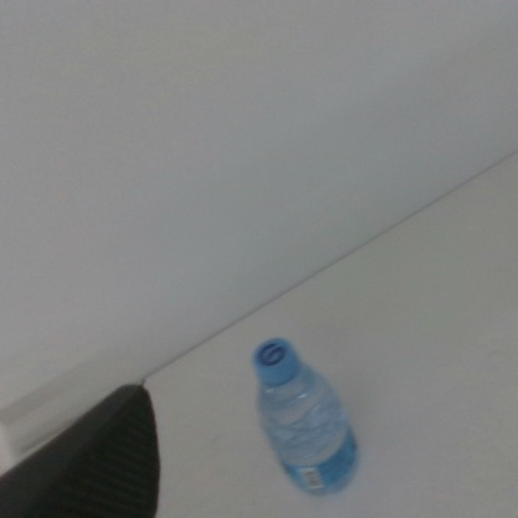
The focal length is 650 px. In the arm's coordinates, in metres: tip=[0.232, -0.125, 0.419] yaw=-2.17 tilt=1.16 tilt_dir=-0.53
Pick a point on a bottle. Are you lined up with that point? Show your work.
Bottle: at (302, 430)
Spot straight below the gripper: below the picture
Offset right in the picture: about -0.083 m
Offset up in the picture: about 0.194 m
Picture right, in the arm's axes = (cos(yaw), sin(yaw)) = (cos(-2.17), sin(-2.17)) = (-0.564, -0.826)
Picture up, in the arm's axes = (-sin(yaw), cos(yaw)) = (0.826, -0.564)
Move = offset right * picture right + offset up * picture up = -0.083 * (-0.564, -0.826) + 0.194 * (0.826, -0.564) = (0.207, -0.041) m
New position = tip + move = (0.232, -0.125) + (0.207, -0.041) = (0.439, -0.166) m
Length of the move = sqrt(0.207^2 + (-0.041)^2) = 0.211 m
Lined up (within 0.02 m)? 0.211 >= 0.02, so no
